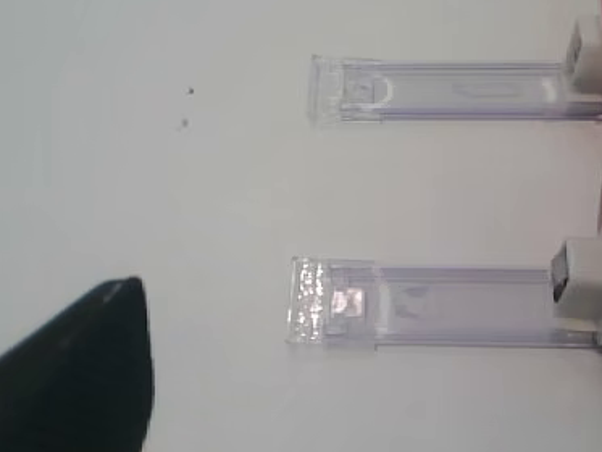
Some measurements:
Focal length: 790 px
<question>Does the spot at pixel (439, 47) fall at a range of less than 50 cm from the camera?</question>
<answer>Yes</answer>
<question>At what distance from the camera does the spot at pixel (228, 446) appear, in centimetres?</question>
<answer>Approximately 30.7 cm</answer>
<question>Could you work out the distance between the spot at pixel (281, 37) and the spot at pixel (236, 417), in centimetres?</question>
<answer>Approximately 18.4 cm</answer>
<question>Is the separation between the spot at pixel (472, 75) and the camera under 30 cm?</question>
<answer>No</answer>
<question>Distance of the spot at pixel (281, 37) from the lens, in centimetres?</question>
<answer>Approximately 39.1 cm</answer>
